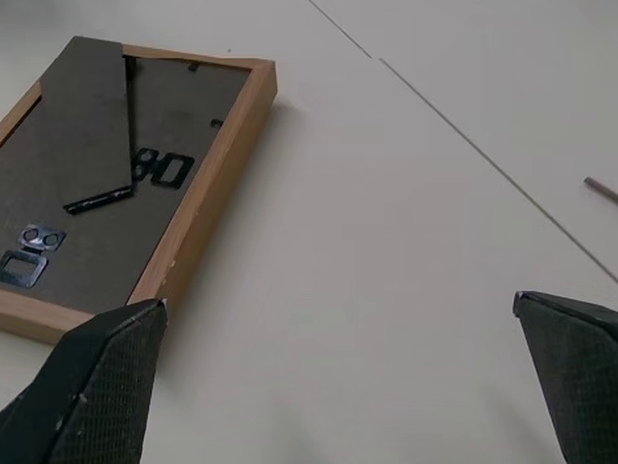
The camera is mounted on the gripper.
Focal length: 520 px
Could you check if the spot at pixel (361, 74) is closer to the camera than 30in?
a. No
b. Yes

b. Yes

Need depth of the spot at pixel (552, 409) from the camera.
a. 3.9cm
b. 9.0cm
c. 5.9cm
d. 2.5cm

b. 9.0cm

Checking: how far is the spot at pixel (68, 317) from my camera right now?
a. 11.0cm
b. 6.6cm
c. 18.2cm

c. 18.2cm

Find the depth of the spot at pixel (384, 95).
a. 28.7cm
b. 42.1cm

a. 28.7cm

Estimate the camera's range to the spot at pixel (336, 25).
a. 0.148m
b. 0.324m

b. 0.324m

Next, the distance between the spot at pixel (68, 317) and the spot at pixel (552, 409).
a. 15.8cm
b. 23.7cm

a. 15.8cm

